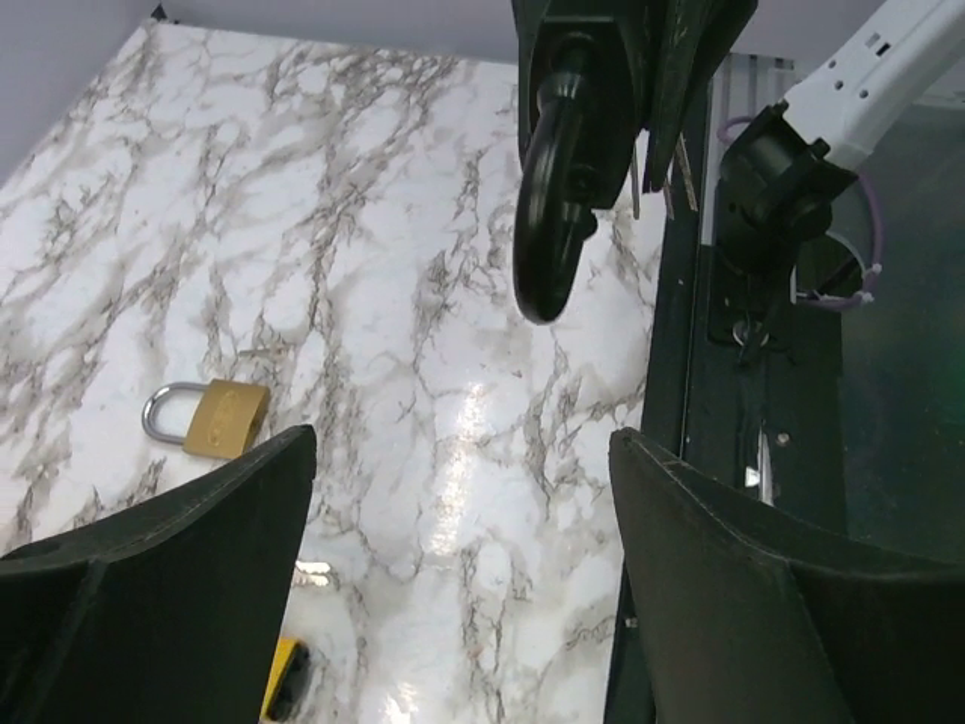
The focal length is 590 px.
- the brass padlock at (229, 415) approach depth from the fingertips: 19.8 cm
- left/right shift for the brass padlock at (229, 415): 20.3 cm left
